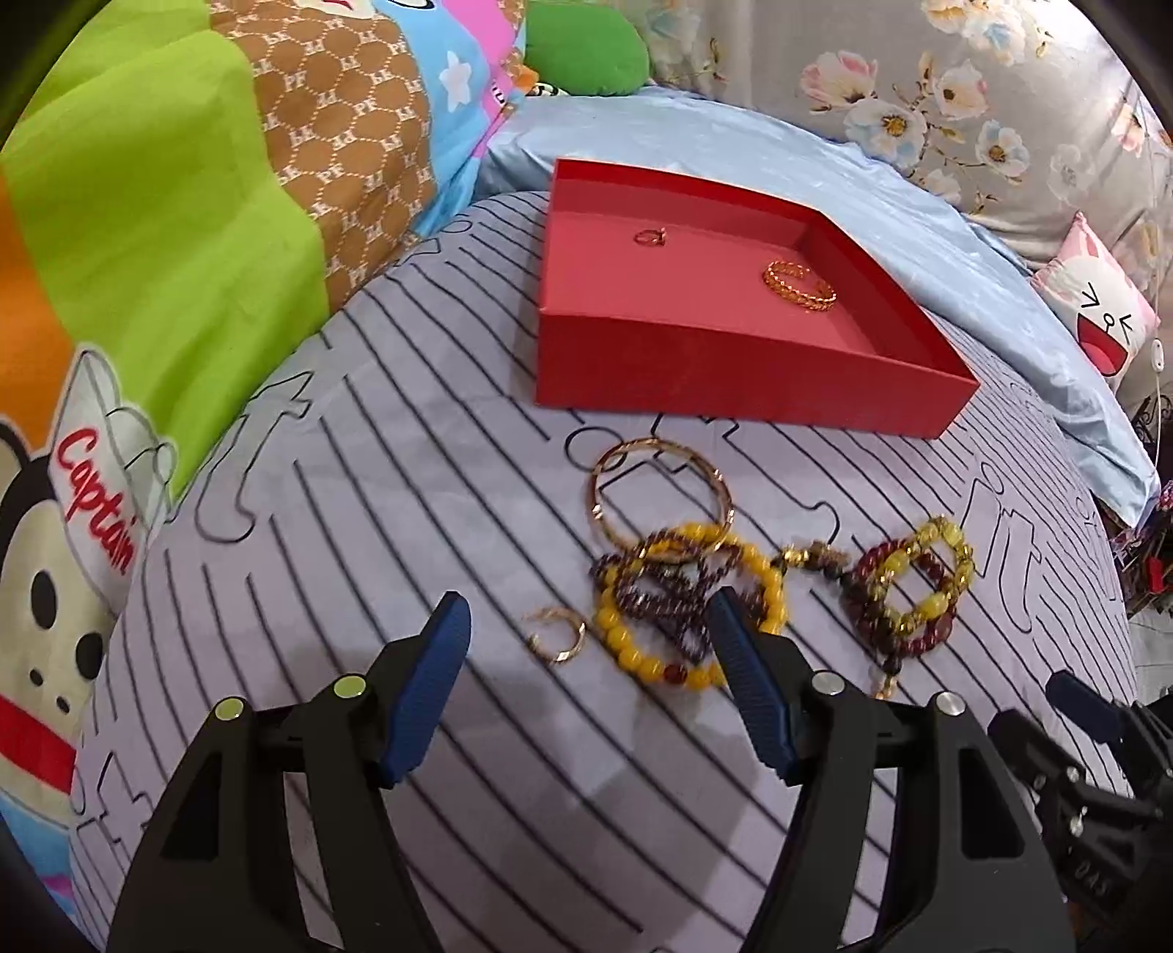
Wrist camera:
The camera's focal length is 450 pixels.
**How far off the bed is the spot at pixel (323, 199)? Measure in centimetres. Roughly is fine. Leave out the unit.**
6

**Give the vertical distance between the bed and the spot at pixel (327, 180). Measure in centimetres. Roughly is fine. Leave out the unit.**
7

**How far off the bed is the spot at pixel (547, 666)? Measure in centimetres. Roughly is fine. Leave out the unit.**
0

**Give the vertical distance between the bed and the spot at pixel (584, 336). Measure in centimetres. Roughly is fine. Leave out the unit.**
4

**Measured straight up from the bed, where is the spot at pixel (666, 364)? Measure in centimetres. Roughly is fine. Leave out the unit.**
3

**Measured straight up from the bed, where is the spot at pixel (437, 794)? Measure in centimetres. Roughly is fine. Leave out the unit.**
0

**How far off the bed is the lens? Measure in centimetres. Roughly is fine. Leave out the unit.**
14

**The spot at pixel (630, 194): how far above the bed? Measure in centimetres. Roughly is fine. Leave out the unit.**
2

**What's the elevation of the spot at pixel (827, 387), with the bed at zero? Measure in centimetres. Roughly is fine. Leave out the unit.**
3

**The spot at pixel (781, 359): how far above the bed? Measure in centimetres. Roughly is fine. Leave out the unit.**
4

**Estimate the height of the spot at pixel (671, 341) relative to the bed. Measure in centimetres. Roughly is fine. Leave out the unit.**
4

